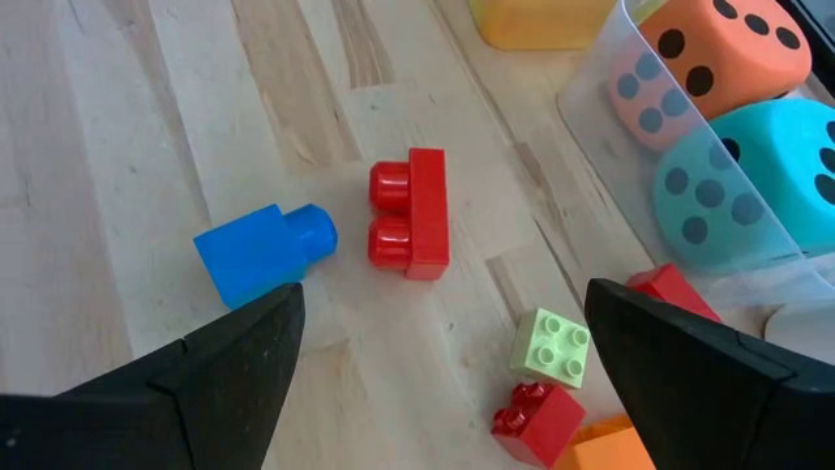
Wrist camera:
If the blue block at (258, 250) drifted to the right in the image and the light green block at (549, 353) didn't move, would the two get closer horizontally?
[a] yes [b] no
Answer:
[a] yes
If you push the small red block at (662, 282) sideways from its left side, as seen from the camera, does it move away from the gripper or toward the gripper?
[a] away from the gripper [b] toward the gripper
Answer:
[a] away from the gripper
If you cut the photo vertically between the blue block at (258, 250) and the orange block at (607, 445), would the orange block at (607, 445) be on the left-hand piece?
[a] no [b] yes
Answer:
[a] no
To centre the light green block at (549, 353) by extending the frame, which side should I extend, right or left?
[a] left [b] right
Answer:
[b] right
